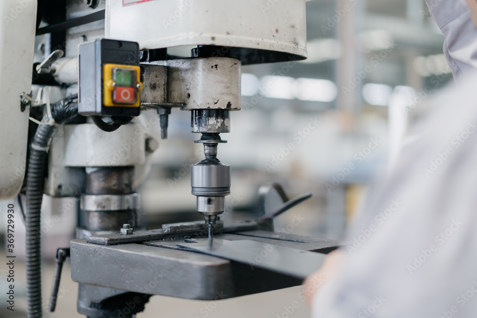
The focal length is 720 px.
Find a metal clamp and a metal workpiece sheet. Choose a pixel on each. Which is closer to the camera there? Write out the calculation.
Metal clamp: at (109, 202), depth ≈ 106.2 cm
Metal workpiece sheet: at (260, 255), depth ≈ 84.2 cm
Depths: 84.2 < 106.2
Answer: metal workpiece sheet
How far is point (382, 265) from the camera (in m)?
0.662
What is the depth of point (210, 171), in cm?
92.7
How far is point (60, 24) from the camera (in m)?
1.093
